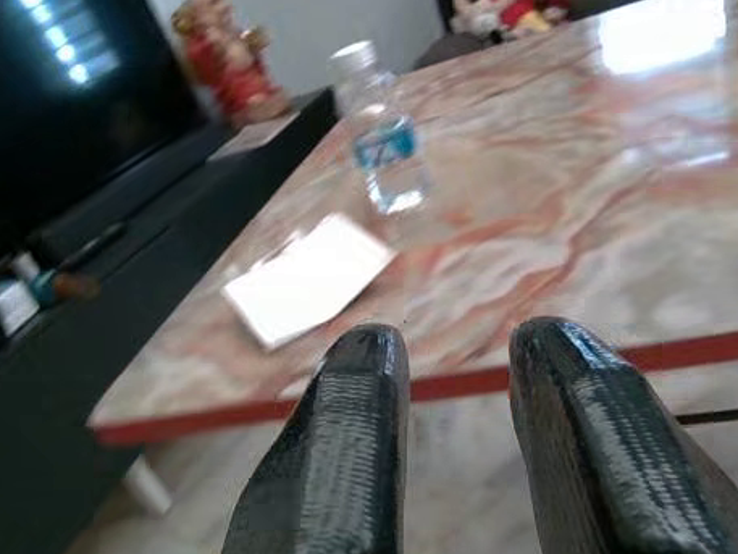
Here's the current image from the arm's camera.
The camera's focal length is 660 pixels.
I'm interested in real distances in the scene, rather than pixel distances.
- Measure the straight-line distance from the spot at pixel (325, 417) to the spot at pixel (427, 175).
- Approx. 21.5in
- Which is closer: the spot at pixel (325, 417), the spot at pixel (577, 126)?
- The spot at pixel (325, 417)
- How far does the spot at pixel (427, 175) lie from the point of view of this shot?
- Approx. 23.6in
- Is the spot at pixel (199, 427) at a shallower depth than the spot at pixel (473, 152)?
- Yes
